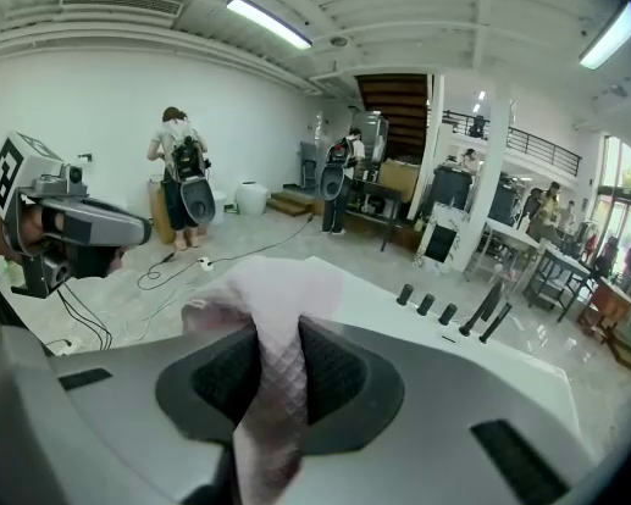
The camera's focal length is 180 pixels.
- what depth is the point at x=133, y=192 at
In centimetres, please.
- 163.8 cm
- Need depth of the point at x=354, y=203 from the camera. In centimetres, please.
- 314.4 cm
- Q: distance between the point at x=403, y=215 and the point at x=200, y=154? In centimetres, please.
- 301.6 cm
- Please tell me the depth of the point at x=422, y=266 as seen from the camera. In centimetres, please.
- 231.4 cm
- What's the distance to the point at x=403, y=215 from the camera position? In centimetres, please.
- 295.0 cm
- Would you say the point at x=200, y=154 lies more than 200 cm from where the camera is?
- no
